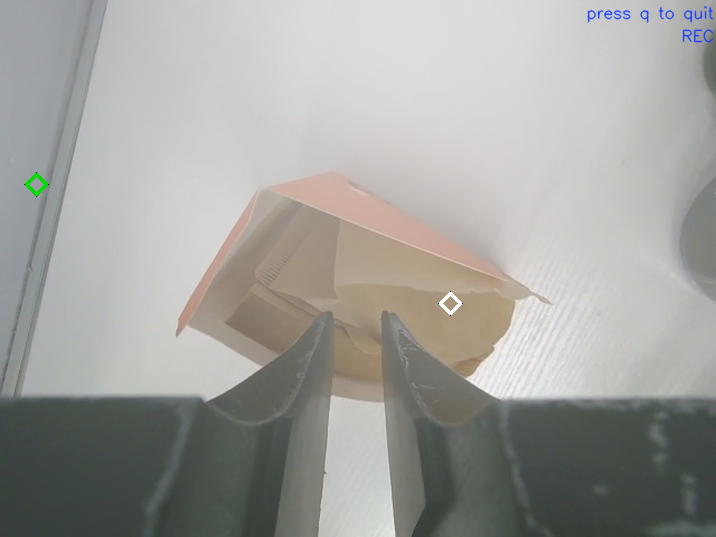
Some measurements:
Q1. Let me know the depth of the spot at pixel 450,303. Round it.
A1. 18cm

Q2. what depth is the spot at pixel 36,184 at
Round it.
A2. 27cm

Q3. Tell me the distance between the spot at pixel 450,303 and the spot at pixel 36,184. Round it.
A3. 26cm

